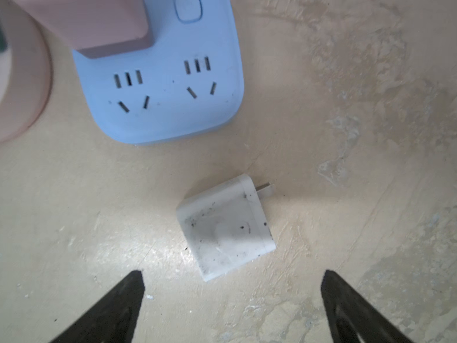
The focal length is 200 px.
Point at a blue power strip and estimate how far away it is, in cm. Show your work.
Position in the image: (167, 91)
Endpoints: (81, 86), (240, 52)
Size in pixels = sqrt((240 - 81)**2 + (86 - 52)**2) = 163 px
Physical size ~ 9.7 cm
Distance = focal length * physical size / size in pixels = 200 * 9.7 / 163 = 11.9 cm
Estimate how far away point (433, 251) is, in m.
0.19
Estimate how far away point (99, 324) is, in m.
0.07
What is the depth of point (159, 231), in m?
0.16
